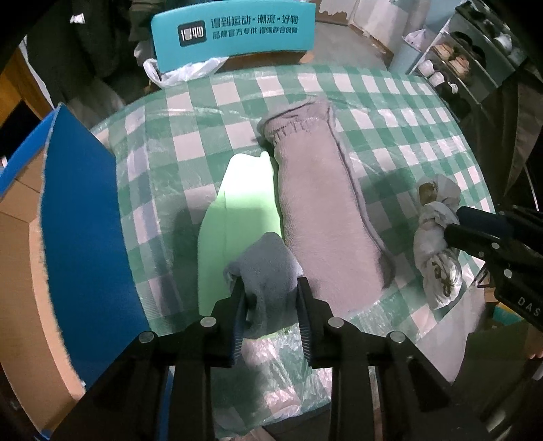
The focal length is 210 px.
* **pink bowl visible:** N
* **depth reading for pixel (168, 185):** 181 millimetres
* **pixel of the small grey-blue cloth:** (268, 268)
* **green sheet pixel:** (244, 190)
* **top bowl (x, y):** no top bowl visible
